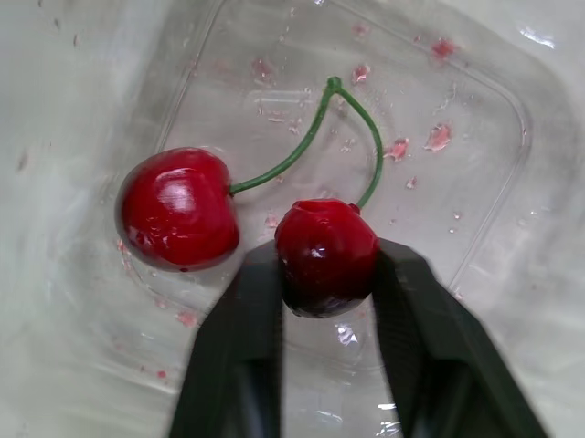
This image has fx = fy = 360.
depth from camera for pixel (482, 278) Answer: Somewhere near 11.2 cm.
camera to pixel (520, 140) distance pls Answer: 10.4 cm.
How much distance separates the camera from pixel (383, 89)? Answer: That's 10.0 cm.
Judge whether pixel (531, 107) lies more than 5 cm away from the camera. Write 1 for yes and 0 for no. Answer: 1
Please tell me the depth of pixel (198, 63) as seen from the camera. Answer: Its depth is about 9.7 cm.
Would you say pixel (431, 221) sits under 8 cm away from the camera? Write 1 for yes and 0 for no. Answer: 0
